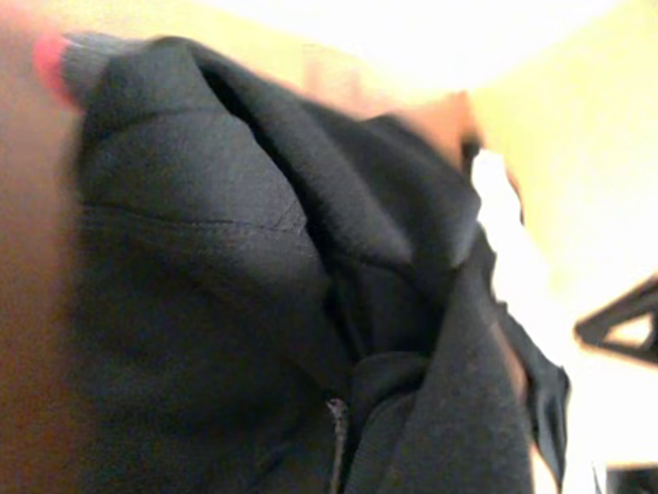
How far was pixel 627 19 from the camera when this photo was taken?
66.4 cm

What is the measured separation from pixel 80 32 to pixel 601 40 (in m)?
0.76

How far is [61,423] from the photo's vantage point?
200 millimetres

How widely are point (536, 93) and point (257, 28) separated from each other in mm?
573

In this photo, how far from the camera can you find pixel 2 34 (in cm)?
23.9

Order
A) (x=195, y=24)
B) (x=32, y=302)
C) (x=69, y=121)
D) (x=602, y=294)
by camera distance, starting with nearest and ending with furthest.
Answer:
(x=32, y=302) < (x=69, y=121) < (x=195, y=24) < (x=602, y=294)

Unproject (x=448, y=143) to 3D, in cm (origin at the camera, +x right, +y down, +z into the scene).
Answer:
(19.9, -17.1, 72.1)

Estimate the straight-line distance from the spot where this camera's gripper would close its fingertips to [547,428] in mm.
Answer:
635

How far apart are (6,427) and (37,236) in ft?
0.27

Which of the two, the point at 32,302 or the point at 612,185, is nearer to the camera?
the point at 32,302

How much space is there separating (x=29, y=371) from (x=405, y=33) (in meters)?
0.55

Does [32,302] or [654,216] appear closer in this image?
[32,302]

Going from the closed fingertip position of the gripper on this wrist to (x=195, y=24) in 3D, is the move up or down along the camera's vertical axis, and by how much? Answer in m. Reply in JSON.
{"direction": "up", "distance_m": 0.205}

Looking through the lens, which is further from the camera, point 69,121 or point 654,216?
point 654,216

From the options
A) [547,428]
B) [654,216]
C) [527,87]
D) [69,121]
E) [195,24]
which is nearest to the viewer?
[69,121]

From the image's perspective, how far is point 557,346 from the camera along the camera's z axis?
708 mm

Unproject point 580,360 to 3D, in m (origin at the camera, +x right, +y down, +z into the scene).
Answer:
(0.445, 0.201, 0.748)

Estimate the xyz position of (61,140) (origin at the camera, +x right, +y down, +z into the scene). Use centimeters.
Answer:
(-13.8, -5.5, 24.3)

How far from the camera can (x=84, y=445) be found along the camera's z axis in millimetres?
203

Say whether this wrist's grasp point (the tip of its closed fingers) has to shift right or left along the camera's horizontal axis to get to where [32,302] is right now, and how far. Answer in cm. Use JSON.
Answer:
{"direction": "left", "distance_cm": 13.9}

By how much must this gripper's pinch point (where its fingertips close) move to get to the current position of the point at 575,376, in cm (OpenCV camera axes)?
(41.3, 18.8, 62.8)

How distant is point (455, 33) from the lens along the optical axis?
63.9 cm

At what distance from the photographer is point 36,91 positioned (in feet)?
0.79

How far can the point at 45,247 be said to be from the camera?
0.720 ft

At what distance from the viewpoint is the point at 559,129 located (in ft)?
2.46

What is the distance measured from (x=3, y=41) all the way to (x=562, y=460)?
0.73 m

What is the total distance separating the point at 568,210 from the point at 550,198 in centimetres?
3.8
